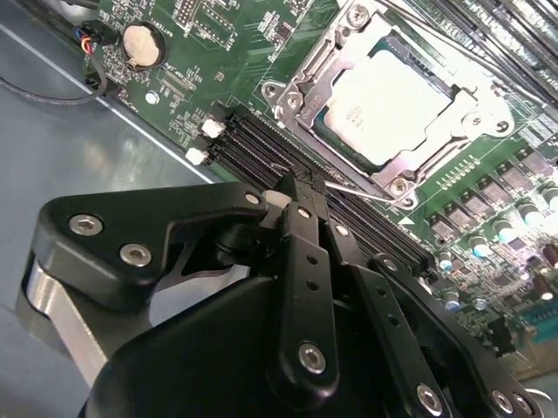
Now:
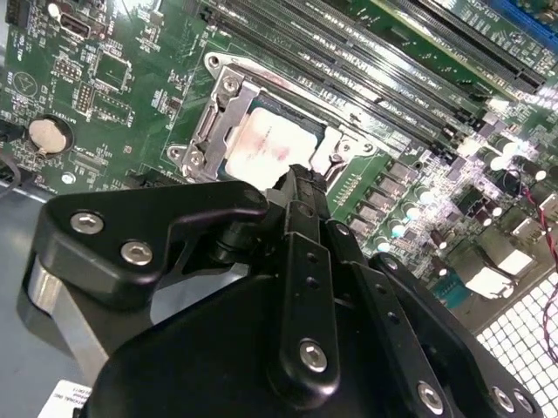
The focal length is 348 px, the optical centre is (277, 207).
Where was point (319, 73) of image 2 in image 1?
[473, 18]
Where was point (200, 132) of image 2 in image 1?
[307, 70]
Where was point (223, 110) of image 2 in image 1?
[340, 47]
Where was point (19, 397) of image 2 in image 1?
hidden
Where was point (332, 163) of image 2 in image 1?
[452, 137]
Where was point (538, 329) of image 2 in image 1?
out of view
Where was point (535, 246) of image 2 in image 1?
out of view
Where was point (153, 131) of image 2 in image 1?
[252, 60]
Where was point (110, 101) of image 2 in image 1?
[213, 16]
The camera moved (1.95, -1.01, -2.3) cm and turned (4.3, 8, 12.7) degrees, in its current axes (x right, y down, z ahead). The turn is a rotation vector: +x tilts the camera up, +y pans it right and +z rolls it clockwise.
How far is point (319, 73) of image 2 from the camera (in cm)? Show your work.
Match in image 1: (473, 18)
Lens distortion: small
With the camera's turn undone = (473, 18) rotated by (-4.3, -8, -12.7) degrees = (369, 30)
Shift in x = 369 − 319 = 50 px
Pixels from centre = 369 − 277 = 92 px
Depth = (focal length × move right − pixels from centre × move ahead) ÷ shift = (348 × 1.95 − 92 × (-2.3)) ÷ 50 = (678.6 − (-211.6)) ÷ 50 = 890.2 ÷ 50 = 17.8 cm
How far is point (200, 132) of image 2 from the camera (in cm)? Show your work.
Match in image 1: (307, 70)
Lens distortion: small
With the camera's turn undone = (307, 70) rotated by (-4.3, -8, -12.7) degrees = (231, 101)
Shift in x = 231 − 200 = 31 px
Pixels from centre = 231 − 277 = -46 px
Depth = (focal length × move right − pixels from centre × move ahead) ÷ shift = (348 × 1.95 − (-46) × (-2.3)) ÷ 31 = (678.6 − 105.8) ÷ 31 = 572.8 ÷ 31 = 18.5 cm
